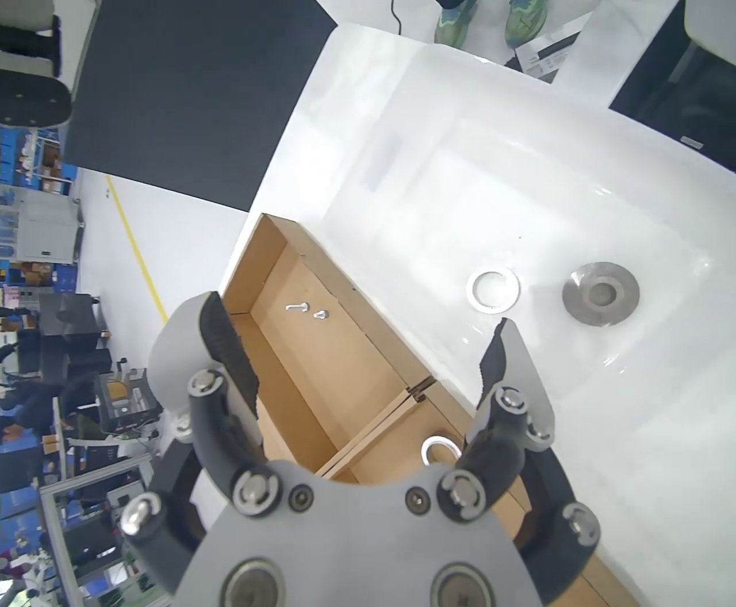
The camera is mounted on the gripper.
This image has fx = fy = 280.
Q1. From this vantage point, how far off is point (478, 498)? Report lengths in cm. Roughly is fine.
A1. 6 cm

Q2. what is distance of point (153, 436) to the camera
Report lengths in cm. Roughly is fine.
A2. 254 cm

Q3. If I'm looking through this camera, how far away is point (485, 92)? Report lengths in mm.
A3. 279 mm

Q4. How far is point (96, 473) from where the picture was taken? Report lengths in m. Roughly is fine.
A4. 2.17 m

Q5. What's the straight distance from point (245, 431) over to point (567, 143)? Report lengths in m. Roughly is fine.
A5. 0.34 m

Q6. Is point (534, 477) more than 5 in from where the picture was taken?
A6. no

